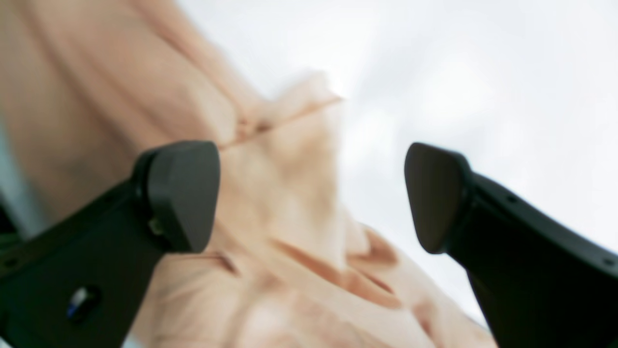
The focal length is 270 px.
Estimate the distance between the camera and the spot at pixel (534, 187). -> The camera is 210 millimeters from the spot at pixel (534, 187).
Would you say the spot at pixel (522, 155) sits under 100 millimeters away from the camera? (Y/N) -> N
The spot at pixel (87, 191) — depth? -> Depth: 195 millimeters.
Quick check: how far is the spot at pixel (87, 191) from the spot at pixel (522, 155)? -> About 338 millimeters apart.
